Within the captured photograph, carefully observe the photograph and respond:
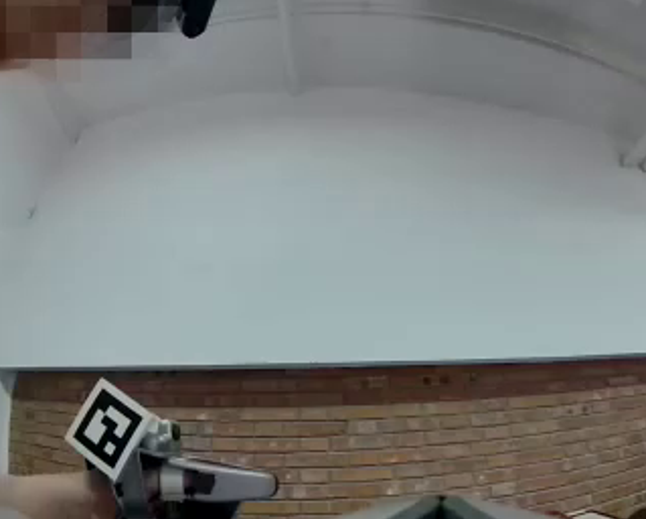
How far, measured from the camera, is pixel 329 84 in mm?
1938

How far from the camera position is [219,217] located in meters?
1.49

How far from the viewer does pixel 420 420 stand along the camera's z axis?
1.00m

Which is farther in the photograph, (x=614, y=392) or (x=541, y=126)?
(x=541, y=126)

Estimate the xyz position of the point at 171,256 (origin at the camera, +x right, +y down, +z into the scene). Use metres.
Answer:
(-0.668, -0.035, 1.428)

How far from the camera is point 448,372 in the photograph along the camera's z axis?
1.08 meters

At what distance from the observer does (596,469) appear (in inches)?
27.83

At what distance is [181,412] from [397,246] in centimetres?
112.2

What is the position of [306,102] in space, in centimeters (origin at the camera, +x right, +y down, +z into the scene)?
(-13.4, -91.8, 188.4)

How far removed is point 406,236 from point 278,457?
101.6 cm

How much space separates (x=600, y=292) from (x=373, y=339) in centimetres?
107.4

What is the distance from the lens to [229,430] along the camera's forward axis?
3.703 ft

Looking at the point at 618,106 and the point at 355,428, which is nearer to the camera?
the point at 355,428

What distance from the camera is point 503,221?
1269 millimetres

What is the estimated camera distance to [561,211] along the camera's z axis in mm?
1271

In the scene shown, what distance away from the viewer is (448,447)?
3.039 feet

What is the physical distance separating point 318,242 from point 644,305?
158.5cm

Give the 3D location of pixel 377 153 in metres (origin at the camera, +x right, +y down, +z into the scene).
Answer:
(0.247, -0.537, 1.570)

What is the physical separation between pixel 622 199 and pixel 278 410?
2.17m

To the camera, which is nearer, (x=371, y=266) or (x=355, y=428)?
(x=355, y=428)

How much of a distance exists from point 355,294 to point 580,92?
200.4 centimetres
